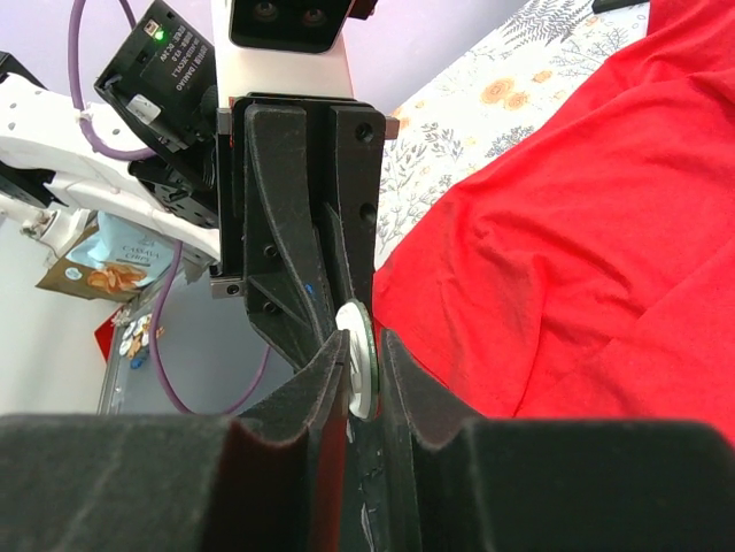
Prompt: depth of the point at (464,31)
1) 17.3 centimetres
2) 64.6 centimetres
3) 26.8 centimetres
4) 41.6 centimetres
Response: 2

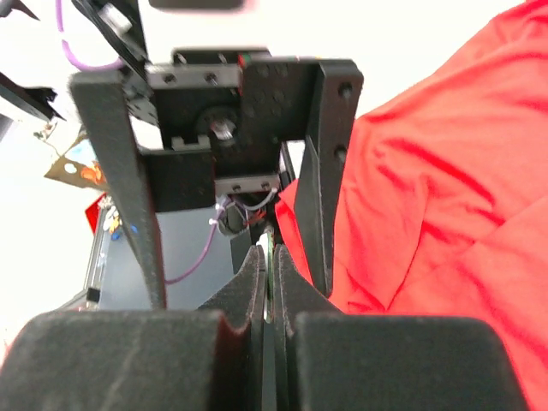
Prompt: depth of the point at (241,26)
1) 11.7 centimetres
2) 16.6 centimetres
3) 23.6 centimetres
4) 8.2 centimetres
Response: 2

